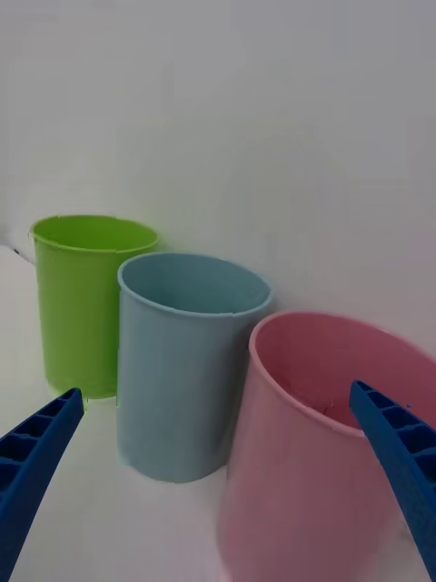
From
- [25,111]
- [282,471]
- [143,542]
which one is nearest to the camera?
[282,471]

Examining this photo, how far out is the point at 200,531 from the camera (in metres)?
0.359

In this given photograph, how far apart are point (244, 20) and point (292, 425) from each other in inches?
15.82

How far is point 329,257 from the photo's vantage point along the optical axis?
0.374 meters

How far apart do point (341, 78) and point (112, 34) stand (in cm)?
36.4

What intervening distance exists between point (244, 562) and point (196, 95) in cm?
49.7

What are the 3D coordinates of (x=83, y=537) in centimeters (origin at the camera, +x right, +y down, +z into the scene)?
(-12.5, 23.2, 33.5)

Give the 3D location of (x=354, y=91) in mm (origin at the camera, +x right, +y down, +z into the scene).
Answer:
(128, -185, 322)

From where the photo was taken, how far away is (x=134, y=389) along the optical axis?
36.8 cm

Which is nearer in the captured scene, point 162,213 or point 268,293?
point 268,293

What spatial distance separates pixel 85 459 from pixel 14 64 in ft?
2.492

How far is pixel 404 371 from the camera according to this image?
31.5 cm

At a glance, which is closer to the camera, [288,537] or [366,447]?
[366,447]

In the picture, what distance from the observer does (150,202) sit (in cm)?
53.6

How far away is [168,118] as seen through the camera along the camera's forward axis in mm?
475

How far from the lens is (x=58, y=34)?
0.588m

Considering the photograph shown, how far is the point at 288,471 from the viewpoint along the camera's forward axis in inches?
9.60

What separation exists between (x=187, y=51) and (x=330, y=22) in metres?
0.182

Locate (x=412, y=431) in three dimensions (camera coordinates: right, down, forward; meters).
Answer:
(0.060, 0.042, 0.106)

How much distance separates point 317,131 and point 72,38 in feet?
1.532

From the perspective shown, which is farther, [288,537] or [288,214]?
[288,214]

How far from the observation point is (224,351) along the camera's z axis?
13.16 inches

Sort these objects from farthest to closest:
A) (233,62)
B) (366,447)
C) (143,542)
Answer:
1. (233,62)
2. (143,542)
3. (366,447)
